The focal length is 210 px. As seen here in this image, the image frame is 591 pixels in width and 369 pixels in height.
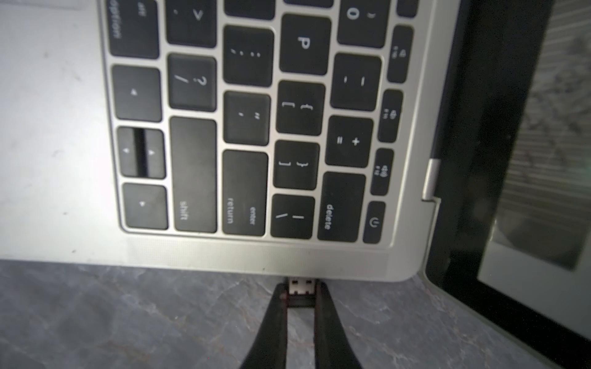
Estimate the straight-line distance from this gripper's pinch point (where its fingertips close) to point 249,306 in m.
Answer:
0.024

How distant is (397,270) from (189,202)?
0.286ft

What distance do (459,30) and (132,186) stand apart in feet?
0.399

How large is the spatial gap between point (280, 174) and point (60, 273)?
111 mm

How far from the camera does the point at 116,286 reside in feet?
0.314

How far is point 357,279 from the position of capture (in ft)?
0.288

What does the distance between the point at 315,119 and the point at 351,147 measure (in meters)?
0.016

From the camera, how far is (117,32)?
0.063m

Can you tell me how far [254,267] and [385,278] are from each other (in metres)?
0.055

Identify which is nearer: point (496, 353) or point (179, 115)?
point (179, 115)

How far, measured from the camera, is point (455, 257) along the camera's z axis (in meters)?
0.074

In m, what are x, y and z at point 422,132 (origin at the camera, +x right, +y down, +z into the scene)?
(0.045, -0.016, 0.074)

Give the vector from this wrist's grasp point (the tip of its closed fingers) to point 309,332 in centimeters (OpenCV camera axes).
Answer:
(0.6, 2.0, 0.7)

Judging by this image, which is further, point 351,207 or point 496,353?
point 496,353

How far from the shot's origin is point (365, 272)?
8.6 centimetres

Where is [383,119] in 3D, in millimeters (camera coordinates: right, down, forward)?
(30, -19, 72)

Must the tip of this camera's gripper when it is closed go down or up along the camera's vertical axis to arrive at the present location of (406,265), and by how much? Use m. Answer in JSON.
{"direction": "up", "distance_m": 0.017}

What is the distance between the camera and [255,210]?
7.8 cm

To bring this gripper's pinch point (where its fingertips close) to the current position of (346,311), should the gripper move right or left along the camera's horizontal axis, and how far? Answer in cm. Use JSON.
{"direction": "right", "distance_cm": 2.3}

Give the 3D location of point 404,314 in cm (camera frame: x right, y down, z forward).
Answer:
(5.2, 6.1, 10.1)

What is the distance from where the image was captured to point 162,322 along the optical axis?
0.100 metres

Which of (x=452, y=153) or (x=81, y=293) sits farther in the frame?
(x=81, y=293)

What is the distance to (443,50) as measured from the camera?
0.224ft

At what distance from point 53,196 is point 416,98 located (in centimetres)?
13.2

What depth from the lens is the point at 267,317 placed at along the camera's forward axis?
7.6cm
